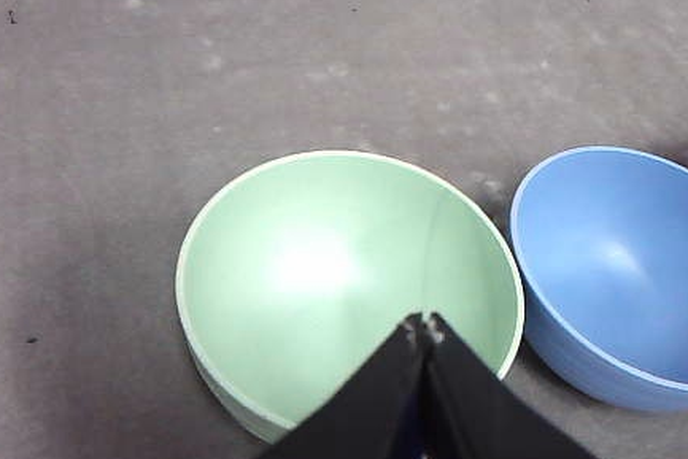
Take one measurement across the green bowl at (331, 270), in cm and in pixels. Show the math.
Physical size ~ 14.8 cm
Edges: (182, 326), (501, 235)
Apparent size = sqrt((501 - 182)**2 + (326 - 235)**2) = 332 px
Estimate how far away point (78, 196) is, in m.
0.401
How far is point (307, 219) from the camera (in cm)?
37.0
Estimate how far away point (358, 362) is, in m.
0.361
